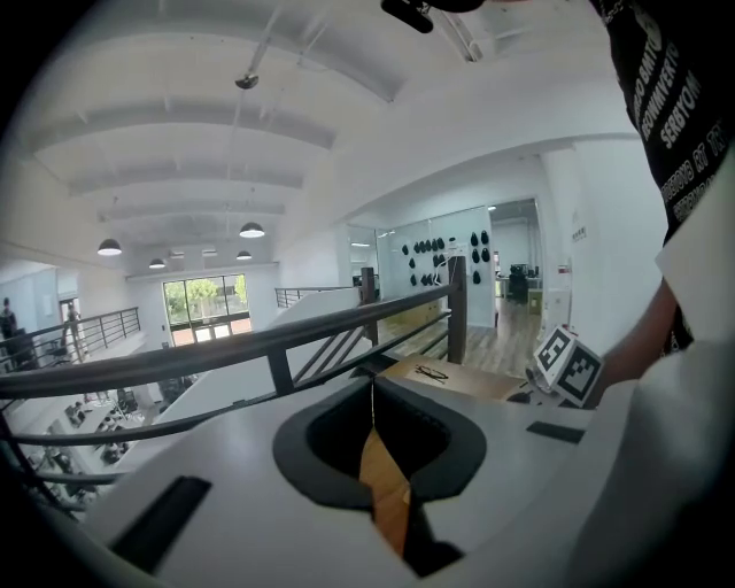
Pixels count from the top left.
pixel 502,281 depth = 5.07 m.
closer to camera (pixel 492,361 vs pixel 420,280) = Pixel 492,361.
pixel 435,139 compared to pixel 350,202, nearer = Pixel 435,139.
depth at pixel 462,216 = 3.09 m.
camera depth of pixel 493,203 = 2.62 m.
